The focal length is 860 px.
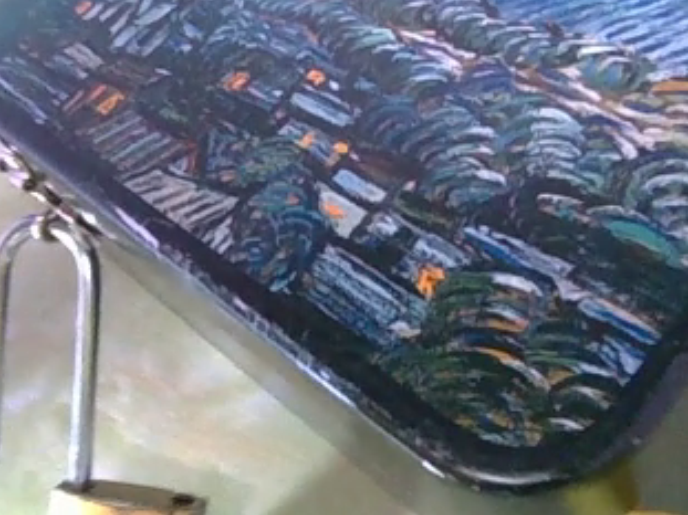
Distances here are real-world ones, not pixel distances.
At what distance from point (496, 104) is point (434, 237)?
2.1cm

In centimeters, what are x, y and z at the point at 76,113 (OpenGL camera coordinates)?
(-4.5, 2.4, -14.3)

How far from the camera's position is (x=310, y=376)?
0.333 feet

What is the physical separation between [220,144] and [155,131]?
0.044 ft

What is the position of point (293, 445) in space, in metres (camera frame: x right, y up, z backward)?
(-0.011, -0.042, -0.193)

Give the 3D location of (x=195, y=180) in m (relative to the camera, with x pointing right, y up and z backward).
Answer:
(-0.022, 0.011, -0.125)

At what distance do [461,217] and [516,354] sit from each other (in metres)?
0.020

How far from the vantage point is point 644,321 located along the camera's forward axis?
0.091 meters

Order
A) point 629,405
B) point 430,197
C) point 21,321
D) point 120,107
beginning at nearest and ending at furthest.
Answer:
1. point 629,405
2. point 430,197
3. point 120,107
4. point 21,321

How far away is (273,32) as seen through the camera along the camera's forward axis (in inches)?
5.42

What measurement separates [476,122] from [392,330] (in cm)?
3.1

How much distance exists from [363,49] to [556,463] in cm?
6.9

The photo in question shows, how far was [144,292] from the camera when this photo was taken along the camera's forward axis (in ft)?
0.764

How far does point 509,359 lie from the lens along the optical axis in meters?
0.093

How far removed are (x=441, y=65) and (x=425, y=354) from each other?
4.5 centimetres

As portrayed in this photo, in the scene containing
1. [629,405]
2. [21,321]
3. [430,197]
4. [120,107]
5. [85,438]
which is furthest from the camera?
[21,321]

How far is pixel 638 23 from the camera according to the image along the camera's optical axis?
11.3cm

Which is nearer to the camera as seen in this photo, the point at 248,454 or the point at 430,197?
the point at 430,197

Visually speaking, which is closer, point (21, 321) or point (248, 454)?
point (248, 454)

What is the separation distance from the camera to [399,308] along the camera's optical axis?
10.2cm

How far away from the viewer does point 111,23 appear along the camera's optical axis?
0.508 feet

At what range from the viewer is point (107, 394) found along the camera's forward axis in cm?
21.8

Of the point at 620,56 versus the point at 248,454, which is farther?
the point at 248,454
